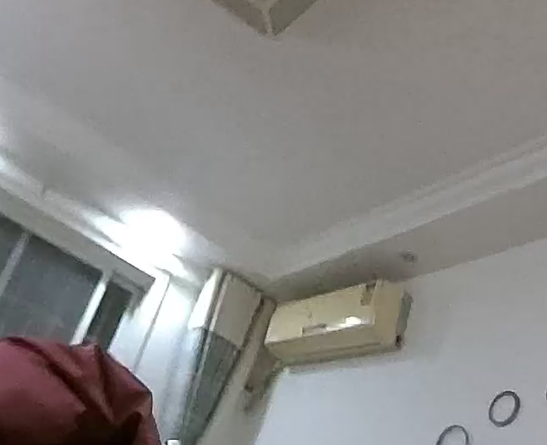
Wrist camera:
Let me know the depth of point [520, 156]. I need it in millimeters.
Approximately 2017 millimeters.

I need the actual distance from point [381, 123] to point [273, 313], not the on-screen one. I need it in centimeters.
I get 128.0 centimeters.

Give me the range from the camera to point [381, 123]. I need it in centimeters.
It's roughly 211.8 centimeters from the lens.

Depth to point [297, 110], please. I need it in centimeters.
That's 216.9 centimeters.

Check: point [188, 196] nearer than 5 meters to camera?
yes

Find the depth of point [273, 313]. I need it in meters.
Roughly 3.054 meters from the viewpoint.

